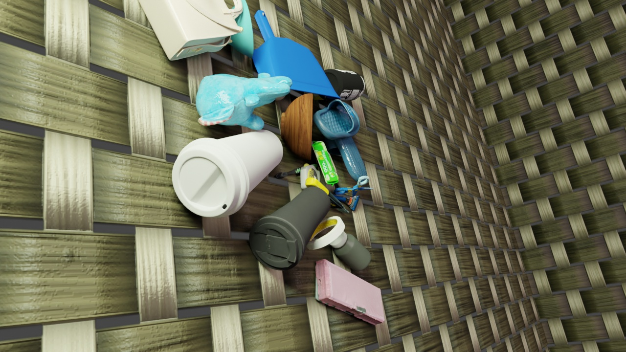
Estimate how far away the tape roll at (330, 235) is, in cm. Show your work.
Opposite edges: (310, 237), (347, 237)
True size ≈ 7.7 cm
Size in the image = 347 - 310 = 37 px
Focal length ≈ 450 px
Distance = focal length * true size / size in the image = 450 * 7.7 / 37 = 93.6 cm
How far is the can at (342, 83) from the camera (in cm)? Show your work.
Opposite edges: (324, 70), (363, 92)
True size ≈ 11.9 cm
Size in the image = sqrt((363 - 324)^2 + (92 - 70)^2) = 45 px
Distance = focal length * true size / size in the image = 450 * 11.9 / 45 = 119.0 cm
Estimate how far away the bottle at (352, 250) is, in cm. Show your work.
Opposite edges: (343, 244), (367, 266)
True size ≈ 7.5 cm
Size in the image = sqrt((367 - 343)^2 + (266 - 244)^2) = 33 px
Distance = focal length * true size / size in the image = 450 * 7.5 / 33 = 102.3 cm
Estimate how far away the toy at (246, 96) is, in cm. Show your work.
Opposite edges: (199, 83), (289, 92)
True size ≈ 16.6 cm
Size in the image = sqrt((289 - 199)^2 + (92 - 83)^2) = 90 px
Distance = focal length * true size / size in the image = 450 * 16.6 / 90 = 83.0 cm
